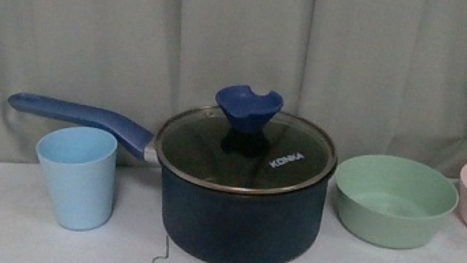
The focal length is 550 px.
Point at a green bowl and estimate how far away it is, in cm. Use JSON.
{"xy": [395, 200], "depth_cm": 59.2}
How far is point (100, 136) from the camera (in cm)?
54.7
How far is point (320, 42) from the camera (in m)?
0.533
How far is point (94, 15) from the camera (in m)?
0.528
